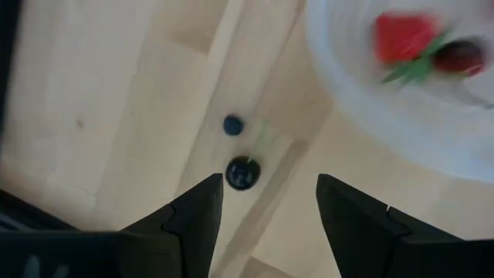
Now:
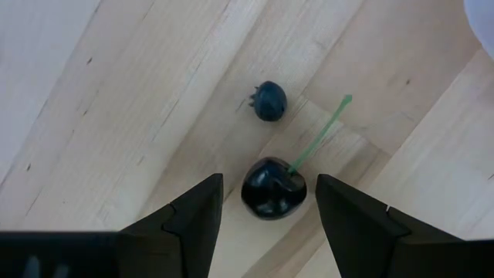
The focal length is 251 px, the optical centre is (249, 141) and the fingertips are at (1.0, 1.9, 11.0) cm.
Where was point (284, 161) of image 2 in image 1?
[246, 156]
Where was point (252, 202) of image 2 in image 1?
[231, 180]
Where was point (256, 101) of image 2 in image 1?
[225, 127]
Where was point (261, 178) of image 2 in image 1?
[234, 168]
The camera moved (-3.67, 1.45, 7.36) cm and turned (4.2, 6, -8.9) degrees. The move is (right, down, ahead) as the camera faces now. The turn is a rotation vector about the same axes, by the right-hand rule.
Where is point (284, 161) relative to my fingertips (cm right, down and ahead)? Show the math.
Match in image 1: (246, 156)
Lens distortion: small
Without the rotation = (246, 156) rotated by (-4.2, -6, 8.9) degrees = (216, 172)
Disparity in x = 216 - 284 = -68 px
Pixels from centre = 216 - 249 = -33 px
Depth = (focal length × move right - pixels from centre × move ahead) / disparity = (251 × (-3.67) - (-33) × 7.36) / (-68) = (-921.17 - (-242.88)) / (-68) = -678.29 / (-68) = 10.0 cm
Right of the camera = (x - centre x) × depth / focal length = (284 - 249) × 10.0 / 251 = 1.4 cm
Down from the camera = (y - centre y) × depth / focal length = (161 - 141) × 10.0 / 251 = 0.8 cm
From the fingertips = (right, down, depth) - fingertips = (1.4, 0.8, 10.0) - (1.0, 1.9, 11.0) = (0.4, -1.1, -1.0) cm
Is that point where the fingertips would close? maybe
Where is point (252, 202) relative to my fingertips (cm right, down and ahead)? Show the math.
Match in image 1: (231, 180)
Lens distortion: small
Without the rotation = (231, 180) rotated by (-4.2, -6, 8.9) degrees = (196, 194)
Disparity in x = 196 - 252 = -56 px
Pixels from centre = 196 - 249 = -53 px
Depth = (focal length × move right - pixels from centre × move ahead) / disparity = (251 × (-3.67) - (-53) × 7.36) / (-56) = (-921.17 - (-390.08)) / (-56) = -531.09 / (-56) = 9.5 cm
Right of the camera = (x - centre x) × depth / focal length = (252 - 249) × 9.5 / 251 = 0.1 cm
Down from the camera = (y - centre y) × depth / focal length = (202 - 141) × 9.5 / 251 = 2.3 cm
From the fingertips = (right, down, depth) - fingertips = (0.1, 2.3, 9.5) - (1.0, 1.9, 11.0) = (-0.9, 0.4, -1.5) cm
Is that point where the fingertips would close? yes
